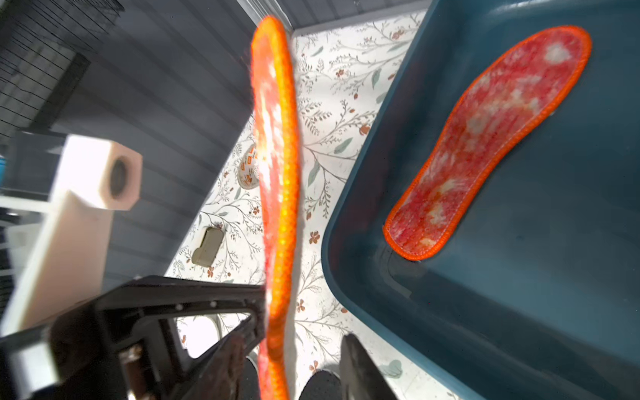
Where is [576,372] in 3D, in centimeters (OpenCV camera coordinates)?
(16.1, 10.2, 18.2)

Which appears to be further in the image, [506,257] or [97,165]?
[506,257]

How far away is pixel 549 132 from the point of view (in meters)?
0.235

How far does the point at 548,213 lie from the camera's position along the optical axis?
8.52 inches

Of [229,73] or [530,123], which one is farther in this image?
[229,73]

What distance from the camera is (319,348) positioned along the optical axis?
27.5 centimetres

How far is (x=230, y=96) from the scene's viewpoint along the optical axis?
0.563 metres

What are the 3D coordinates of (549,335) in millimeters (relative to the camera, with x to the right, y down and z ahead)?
(155, 86, 194)

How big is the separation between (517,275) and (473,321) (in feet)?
0.151

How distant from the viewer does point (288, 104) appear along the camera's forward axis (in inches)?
3.17

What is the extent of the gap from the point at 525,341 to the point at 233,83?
0.600 metres

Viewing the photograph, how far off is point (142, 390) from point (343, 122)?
1.147 ft

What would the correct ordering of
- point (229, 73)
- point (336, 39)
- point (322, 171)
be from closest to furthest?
point (322, 171)
point (336, 39)
point (229, 73)

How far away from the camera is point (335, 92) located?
16.20 inches

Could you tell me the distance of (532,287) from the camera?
20.6cm

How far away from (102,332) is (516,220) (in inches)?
10.90

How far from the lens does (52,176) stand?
0.100 metres

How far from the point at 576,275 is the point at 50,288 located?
0.997 ft

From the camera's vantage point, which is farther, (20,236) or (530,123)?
(530,123)

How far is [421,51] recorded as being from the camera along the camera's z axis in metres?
0.269

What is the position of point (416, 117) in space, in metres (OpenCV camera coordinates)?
(0.099, -0.081, 0.285)

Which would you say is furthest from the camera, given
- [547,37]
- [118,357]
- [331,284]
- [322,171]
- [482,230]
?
[322,171]

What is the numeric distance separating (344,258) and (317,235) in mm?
93
